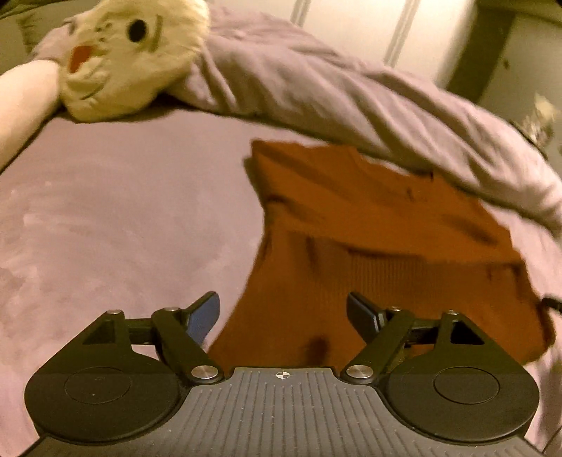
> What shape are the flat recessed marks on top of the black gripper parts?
The recessed marks are oval.
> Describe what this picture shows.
A brown piece of fabric, partly folded over, lies on a pale lilac bed with a bunched cover and a yellow plush-like cushion behind it, seen from above a black two-part gripper.
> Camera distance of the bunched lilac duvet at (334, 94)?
40.4 cm
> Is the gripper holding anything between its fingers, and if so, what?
Nothing visible between its fingers
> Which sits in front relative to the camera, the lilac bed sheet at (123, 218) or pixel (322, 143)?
the lilac bed sheet at (123, 218)
